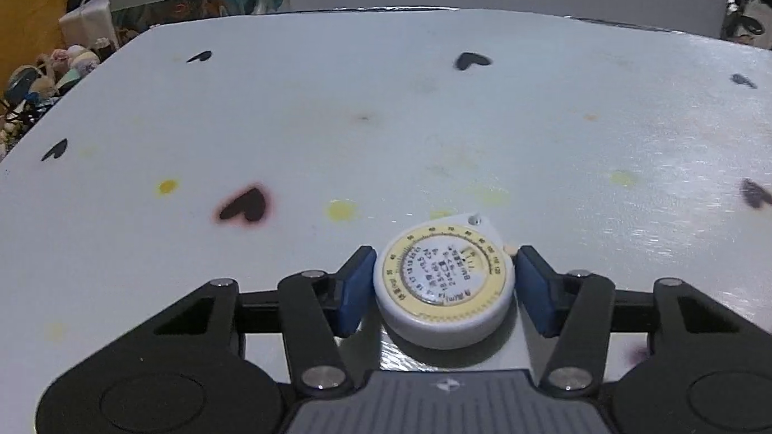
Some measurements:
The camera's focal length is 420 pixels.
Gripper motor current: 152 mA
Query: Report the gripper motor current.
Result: 152 mA
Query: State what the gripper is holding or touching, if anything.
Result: It has a round white object with a yellow ring between its fingers.
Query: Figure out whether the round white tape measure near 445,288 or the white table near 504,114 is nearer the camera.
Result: the round white tape measure
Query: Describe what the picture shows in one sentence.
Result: A black gripper with blue pads is at a round white and yellow object with printed text, over a white surface marked with dark hearts and yellow spots.
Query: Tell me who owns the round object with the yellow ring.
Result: Can't tell from the photo.
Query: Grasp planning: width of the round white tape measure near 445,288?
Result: 4.9cm
